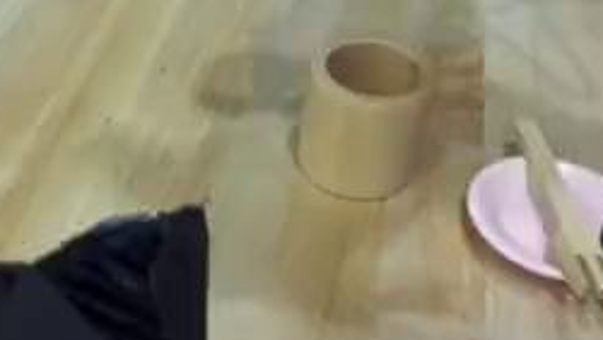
[INFO] object width the cup located at (367, 95): 0.054 m.
